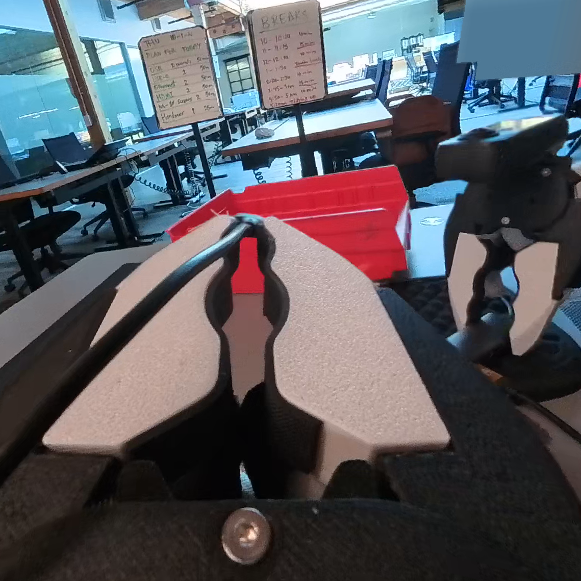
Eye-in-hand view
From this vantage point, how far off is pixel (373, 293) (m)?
about 0.097 meters
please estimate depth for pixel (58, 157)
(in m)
about 3.558 meters
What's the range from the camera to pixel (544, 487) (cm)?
about 6.5 centimeters
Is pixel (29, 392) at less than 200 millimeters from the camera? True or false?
true
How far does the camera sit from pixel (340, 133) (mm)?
about 1689 millimeters
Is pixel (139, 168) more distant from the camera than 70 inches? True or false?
true
